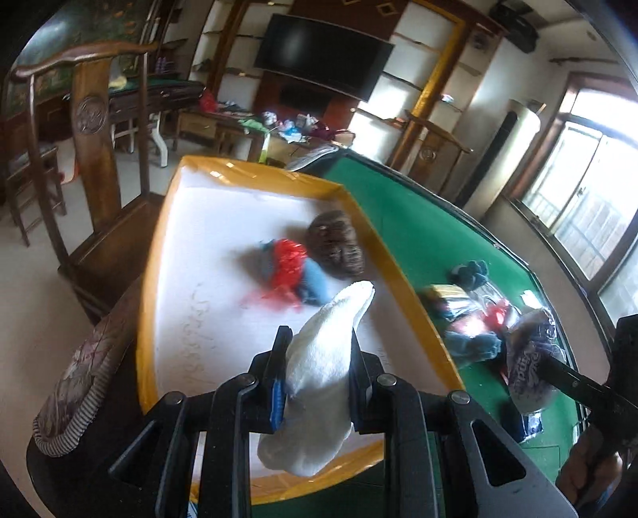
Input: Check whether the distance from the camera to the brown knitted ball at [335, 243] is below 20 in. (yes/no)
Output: yes
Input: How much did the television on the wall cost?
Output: I can't tell its price from the photo.
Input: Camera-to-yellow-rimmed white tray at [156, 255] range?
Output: about 6 in
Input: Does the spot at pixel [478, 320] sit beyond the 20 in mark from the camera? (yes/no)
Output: no
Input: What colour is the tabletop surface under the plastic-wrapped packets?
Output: Green.
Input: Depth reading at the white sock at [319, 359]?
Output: about 3 in
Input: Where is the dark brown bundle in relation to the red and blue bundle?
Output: The dark brown bundle is next to the red and blue bundle.
